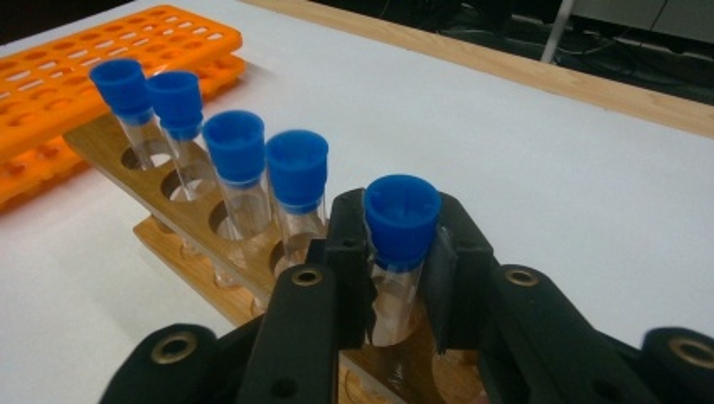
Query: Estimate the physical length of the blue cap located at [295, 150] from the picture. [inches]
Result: Around 0.7 in.
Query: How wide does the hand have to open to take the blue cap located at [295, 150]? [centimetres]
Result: Around 1.2 cm.
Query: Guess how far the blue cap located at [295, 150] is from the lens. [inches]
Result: Around 3.2 in.
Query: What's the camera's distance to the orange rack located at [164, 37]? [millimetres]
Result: Around 322 mm.
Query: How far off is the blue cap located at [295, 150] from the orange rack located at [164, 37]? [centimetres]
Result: Around 31.8 cm.
